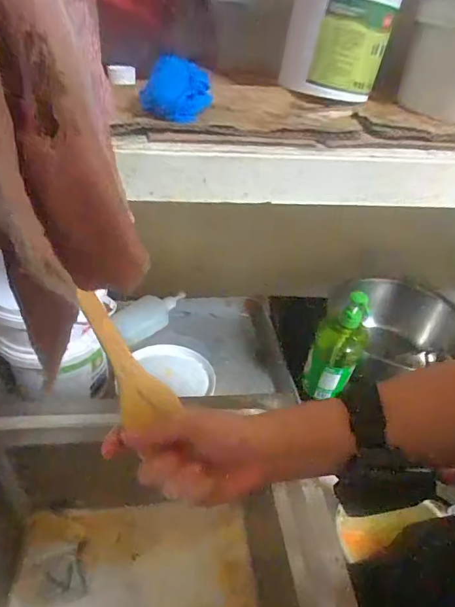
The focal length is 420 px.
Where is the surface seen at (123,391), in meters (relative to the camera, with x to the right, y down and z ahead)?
(-0.085, 0.072, 0.325)

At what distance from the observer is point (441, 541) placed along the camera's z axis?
19.11 inches

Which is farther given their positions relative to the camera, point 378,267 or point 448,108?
point 378,267

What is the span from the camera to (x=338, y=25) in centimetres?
53.4

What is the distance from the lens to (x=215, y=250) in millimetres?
1126

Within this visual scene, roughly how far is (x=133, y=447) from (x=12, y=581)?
50.7 centimetres

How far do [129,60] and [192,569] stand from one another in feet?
2.531

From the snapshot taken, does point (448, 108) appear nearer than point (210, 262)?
Yes

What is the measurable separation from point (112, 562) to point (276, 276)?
0.850 metres

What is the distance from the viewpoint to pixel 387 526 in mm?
505

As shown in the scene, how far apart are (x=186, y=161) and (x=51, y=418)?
16.39 inches

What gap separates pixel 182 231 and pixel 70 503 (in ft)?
2.190

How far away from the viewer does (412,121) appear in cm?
54.8

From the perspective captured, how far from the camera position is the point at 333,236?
45.17 inches

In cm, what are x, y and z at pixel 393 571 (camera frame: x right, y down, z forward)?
(20.3, 32.9, 47.5)

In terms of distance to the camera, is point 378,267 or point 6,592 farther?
point 378,267

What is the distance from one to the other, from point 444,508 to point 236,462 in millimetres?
356

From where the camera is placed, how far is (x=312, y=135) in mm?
502

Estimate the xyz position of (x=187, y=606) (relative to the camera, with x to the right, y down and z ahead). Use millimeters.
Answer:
(-64, 490, 594)

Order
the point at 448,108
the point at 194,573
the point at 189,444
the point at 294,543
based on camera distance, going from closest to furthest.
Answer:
the point at 189,444 < the point at 294,543 < the point at 448,108 < the point at 194,573

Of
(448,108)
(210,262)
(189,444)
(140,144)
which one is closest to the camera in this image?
(189,444)

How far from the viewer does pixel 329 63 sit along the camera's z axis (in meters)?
0.545

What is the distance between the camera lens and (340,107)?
1.834ft
